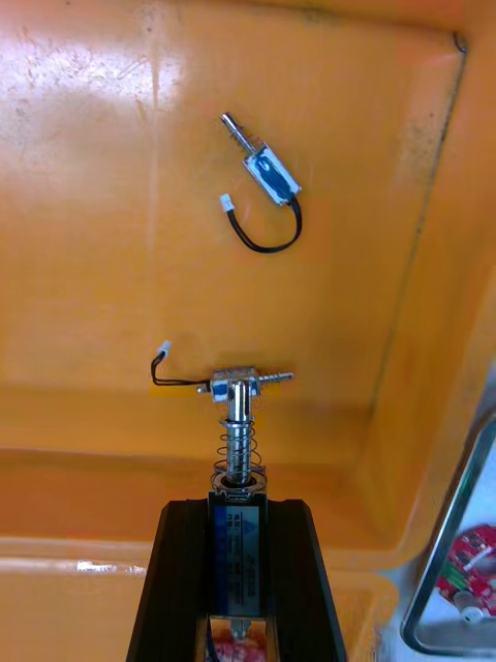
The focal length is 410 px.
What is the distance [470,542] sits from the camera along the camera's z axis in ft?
1.04

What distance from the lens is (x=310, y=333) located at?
0.25 m

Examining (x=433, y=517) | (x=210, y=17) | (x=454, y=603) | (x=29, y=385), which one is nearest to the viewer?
(x=210, y=17)

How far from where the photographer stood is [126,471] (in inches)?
10.79

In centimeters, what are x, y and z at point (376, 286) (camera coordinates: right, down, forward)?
(8.3, -2.1, 24.3)

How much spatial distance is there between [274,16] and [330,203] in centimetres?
9.3

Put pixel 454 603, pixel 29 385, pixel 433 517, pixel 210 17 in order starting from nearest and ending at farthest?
pixel 210 17 < pixel 433 517 < pixel 29 385 < pixel 454 603

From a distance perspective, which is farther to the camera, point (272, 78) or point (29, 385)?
point (29, 385)

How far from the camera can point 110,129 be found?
20.6 centimetres

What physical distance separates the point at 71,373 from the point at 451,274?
227mm

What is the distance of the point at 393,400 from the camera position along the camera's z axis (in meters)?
0.25

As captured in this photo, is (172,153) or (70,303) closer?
(172,153)

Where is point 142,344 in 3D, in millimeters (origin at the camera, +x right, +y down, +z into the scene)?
(-59, 15, 251)

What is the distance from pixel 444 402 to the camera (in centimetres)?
20.1

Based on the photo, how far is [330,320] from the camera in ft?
0.82

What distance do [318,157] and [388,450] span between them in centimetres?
18.0

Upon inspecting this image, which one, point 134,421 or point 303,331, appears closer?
point 303,331

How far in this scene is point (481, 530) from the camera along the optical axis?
31.5cm

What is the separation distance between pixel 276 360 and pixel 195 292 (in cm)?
6.7

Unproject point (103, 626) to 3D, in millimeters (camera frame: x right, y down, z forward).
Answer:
(-116, 264, 347)

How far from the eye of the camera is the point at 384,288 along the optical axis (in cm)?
24.4

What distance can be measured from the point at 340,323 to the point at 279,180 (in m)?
0.10

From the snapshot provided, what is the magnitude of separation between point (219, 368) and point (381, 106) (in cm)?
17.3
